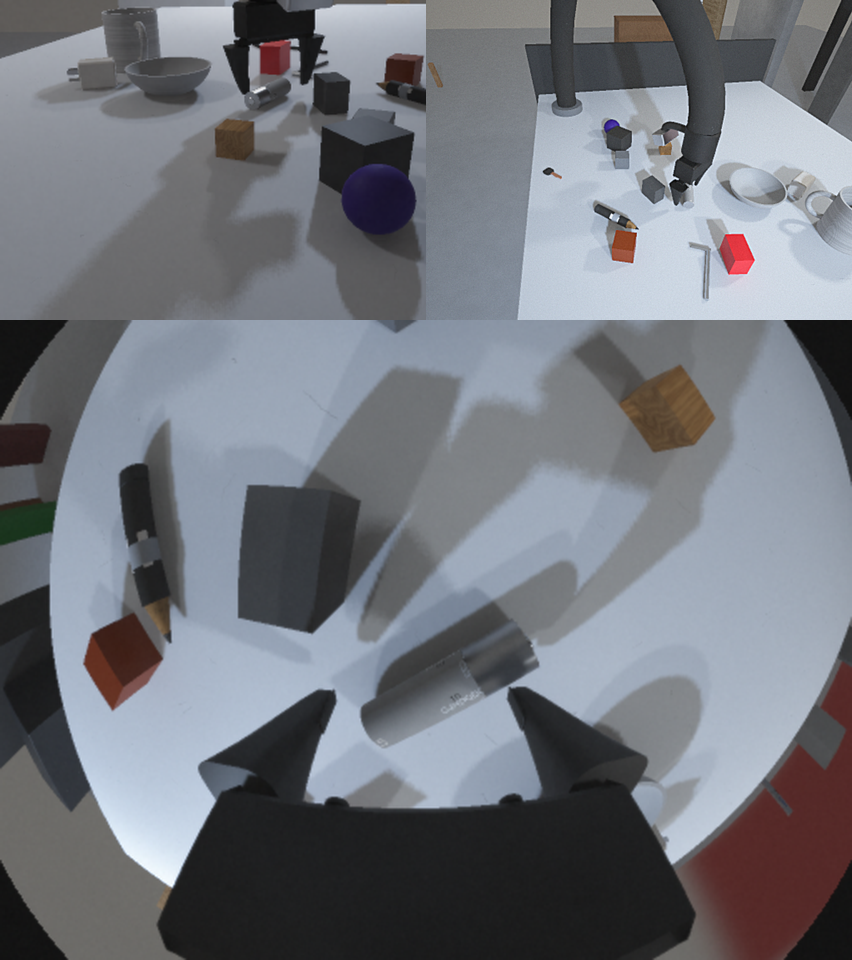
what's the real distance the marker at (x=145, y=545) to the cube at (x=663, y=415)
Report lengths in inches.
~9 in.
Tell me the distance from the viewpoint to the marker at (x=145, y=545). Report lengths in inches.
~3 in.
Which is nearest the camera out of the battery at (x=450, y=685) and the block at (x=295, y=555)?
The block.
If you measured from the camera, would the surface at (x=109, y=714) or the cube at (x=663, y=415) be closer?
The cube at (x=663, y=415).
